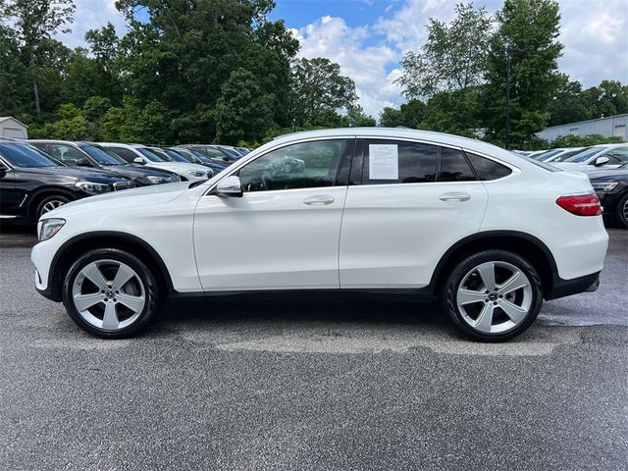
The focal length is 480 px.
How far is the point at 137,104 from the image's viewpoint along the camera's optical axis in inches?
1735

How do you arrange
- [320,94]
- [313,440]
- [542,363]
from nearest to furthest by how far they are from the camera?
[313,440] < [542,363] < [320,94]

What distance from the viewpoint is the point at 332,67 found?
229 ft

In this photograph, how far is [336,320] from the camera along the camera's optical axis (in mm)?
4547

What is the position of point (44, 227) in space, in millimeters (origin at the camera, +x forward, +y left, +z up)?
(4047, 2268, 70)

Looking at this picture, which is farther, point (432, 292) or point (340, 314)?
point (340, 314)

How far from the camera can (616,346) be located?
3893 mm

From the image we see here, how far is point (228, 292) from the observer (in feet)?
13.0

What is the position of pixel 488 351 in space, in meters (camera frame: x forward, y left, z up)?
(3.80, -1.38, -0.92)

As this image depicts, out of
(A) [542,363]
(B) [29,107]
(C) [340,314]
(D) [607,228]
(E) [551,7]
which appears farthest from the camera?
(B) [29,107]

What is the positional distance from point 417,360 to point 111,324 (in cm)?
251

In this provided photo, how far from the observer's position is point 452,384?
10.8ft

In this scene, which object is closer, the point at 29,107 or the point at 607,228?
the point at 607,228

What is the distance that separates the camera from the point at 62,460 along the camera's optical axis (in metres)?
2.50

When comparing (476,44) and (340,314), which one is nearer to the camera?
(340,314)

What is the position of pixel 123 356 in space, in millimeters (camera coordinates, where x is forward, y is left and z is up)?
(3736, 1484, -942)

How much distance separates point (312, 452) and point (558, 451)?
1315mm

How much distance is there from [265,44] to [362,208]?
56.0 metres

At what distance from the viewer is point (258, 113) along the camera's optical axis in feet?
132

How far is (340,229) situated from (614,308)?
123 inches

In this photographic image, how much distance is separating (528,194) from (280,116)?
55.1m

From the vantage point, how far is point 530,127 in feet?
103

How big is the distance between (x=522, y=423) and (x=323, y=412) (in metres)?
1.18
